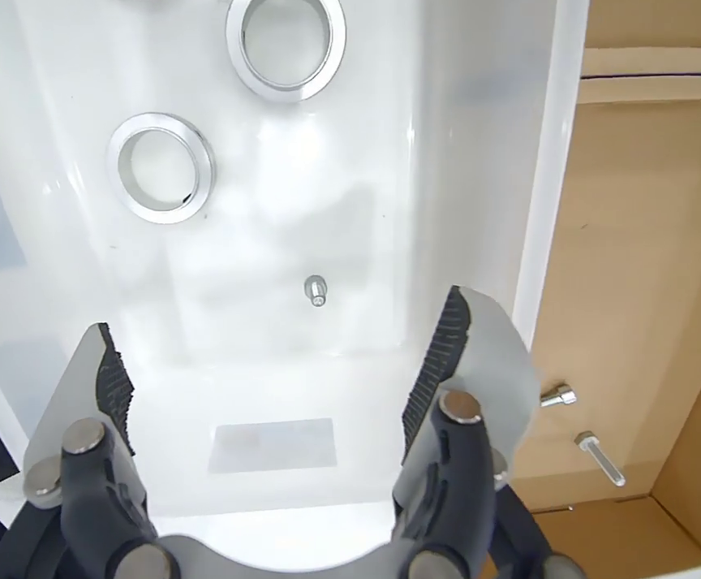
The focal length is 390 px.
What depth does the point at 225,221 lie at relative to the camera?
0.664 feet

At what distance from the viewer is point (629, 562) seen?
0.289 metres

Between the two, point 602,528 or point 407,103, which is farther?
point 602,528

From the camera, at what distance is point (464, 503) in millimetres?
70

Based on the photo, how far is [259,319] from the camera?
0.228 metres

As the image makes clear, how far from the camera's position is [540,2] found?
0.351 feet

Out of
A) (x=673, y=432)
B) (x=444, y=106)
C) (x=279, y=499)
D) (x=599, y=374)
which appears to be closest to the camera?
(x=279, y=499)

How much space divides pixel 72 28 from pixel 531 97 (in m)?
0.188

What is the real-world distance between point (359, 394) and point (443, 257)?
8.8cm

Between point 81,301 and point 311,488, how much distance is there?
6.57 inches

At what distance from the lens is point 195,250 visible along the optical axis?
206 millimetres

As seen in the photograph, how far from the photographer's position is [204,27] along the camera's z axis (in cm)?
16.6

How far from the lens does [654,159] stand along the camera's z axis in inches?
8.64

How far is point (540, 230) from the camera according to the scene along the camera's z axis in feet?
0.404

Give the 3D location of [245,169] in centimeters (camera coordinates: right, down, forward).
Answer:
(-5.4, -6.0, 19.3)

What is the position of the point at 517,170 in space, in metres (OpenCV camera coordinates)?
(0.050, -0.036, 0.127)

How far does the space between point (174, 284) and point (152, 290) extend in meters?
0.014

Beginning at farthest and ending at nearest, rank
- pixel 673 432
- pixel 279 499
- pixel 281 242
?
pixel 673 432 → pixel 281 242 → pixel 279 499

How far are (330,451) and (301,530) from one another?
0.625ft

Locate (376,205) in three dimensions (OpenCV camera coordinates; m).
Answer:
(0.011, -0.044, 0.208)

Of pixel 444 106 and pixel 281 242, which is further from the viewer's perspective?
pixel 281 242

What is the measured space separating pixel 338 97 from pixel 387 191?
0.050 meters

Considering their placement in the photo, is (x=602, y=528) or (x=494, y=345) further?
(x=602, y=528)
